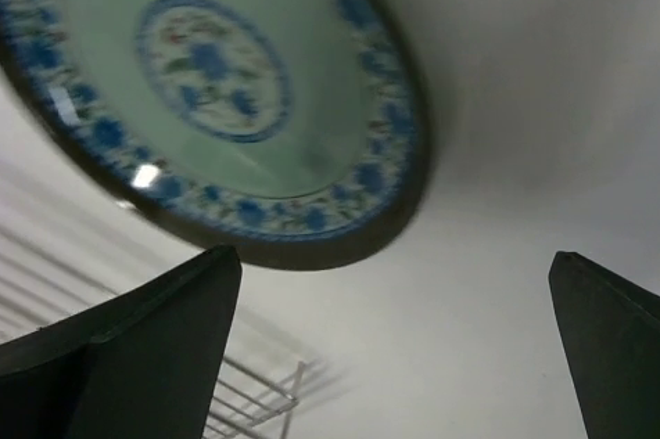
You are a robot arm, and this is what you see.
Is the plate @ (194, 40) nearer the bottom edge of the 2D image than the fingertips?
No.
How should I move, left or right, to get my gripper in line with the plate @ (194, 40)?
Measured against the claw, the plate @ (194, 40) lies left.
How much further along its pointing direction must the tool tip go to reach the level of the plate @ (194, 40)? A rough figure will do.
The forward offset of the plate @ (194, 40) from the gripper's fingertips along the gripper's pointing direction is 6 cm.
